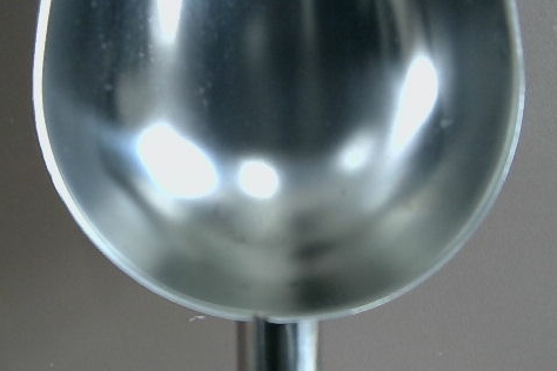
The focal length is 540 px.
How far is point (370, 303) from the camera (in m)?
0.120
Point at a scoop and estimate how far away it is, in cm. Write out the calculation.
Pixel: (279, 85)
Opposite edges: (54, 181), (502, 181)
Size in pixels = 502 − 54 = 448 px
True size ≈ 11.2 cm
Distance from the camera = focal length × true size / size in pixels = 540 × 11.2 / 448 = 13.5 cm
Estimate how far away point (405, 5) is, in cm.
13.7
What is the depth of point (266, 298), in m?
0.114
